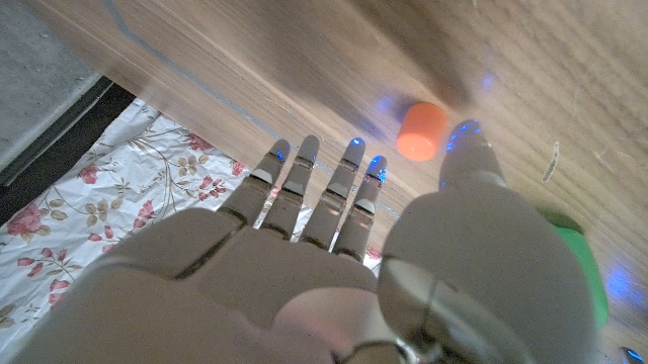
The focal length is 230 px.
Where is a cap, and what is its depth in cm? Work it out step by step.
Pixel: (420, 128)
Opposite edges: (401, 124), (443, 139)
Size in pixels = √((443 - 401)² + (139 - 124)²) = 45 px
Actual size ≈ 2.7 cm
Distance = focal length · actual size / size in pixels = 230 · 2.7 / 45 = 13.8 cm
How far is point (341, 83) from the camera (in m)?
0.169
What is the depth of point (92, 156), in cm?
45.7
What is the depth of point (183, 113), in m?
0.411
